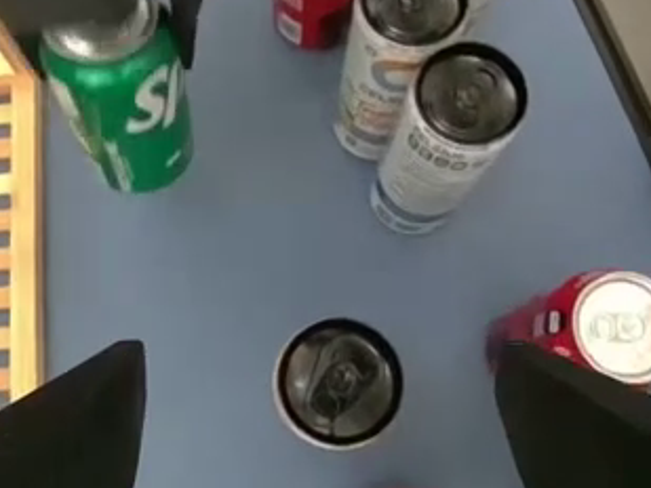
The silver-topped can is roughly 0.056 m across.
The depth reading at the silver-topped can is 0.297 m.
